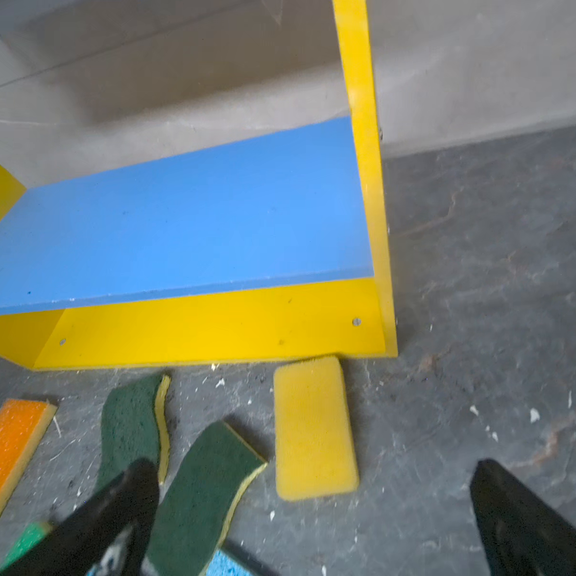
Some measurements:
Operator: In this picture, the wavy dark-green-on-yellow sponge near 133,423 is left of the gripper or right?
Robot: Left.
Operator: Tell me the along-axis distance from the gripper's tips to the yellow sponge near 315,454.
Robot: 0.130 meters.
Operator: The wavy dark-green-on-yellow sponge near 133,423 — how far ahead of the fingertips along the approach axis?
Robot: 0.187 meters.
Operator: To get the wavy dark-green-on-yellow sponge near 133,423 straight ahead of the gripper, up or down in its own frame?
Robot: Down.
